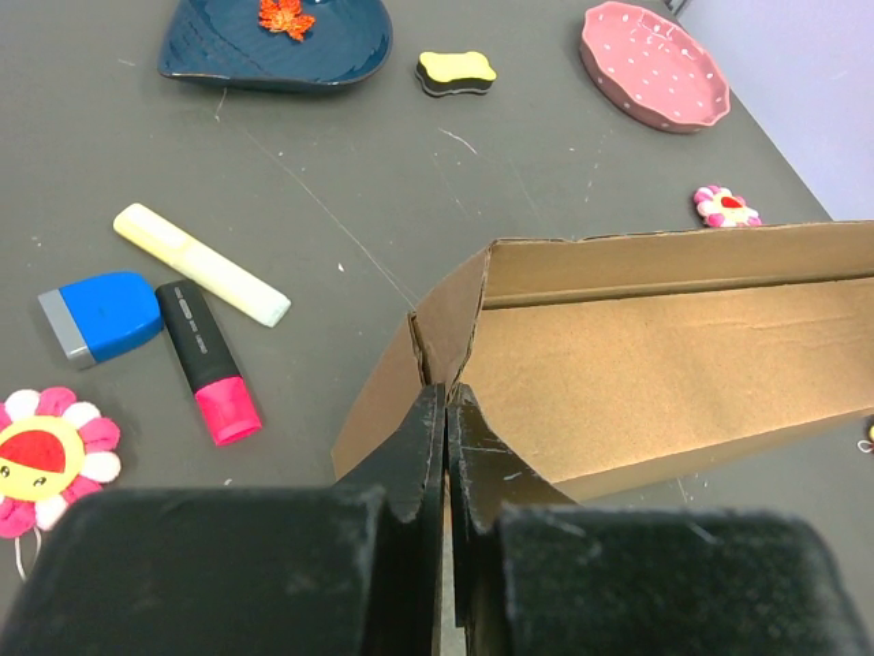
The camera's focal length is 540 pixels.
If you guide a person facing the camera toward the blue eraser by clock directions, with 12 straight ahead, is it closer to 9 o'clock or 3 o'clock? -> 3 o'clock
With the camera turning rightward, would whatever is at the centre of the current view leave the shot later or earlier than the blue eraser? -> later
